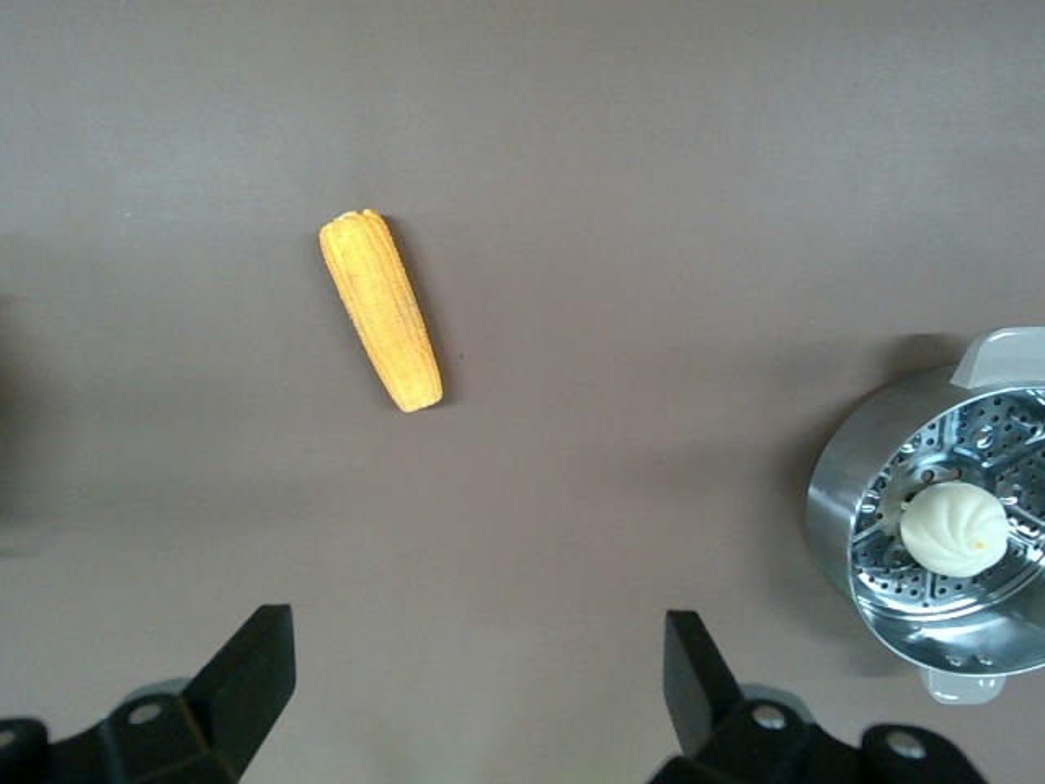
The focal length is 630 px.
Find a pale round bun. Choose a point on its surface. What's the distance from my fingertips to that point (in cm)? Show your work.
Where the fingertips would meet: pixel (485, 624), depth ≈ 16.4 cm
Pale round bun: pixel (954, 526), depth ≈ 49.9 cm
Ahead = object depth - fingertip depth = 49.9 - 16.4 = 33.5 cm
Right of the fingertips ≈ 35.2 cm
Down from the fingertips ≈ 4.6 cm
Straight-line distance = sqrt(ahead^2 + right^2 + down^2) = sqrt(33.5^2 + 35.2^2 + 4.6^2) = 48.8 cm
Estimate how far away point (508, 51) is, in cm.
45.8
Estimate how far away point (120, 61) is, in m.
0.460
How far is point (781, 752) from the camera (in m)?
0.096
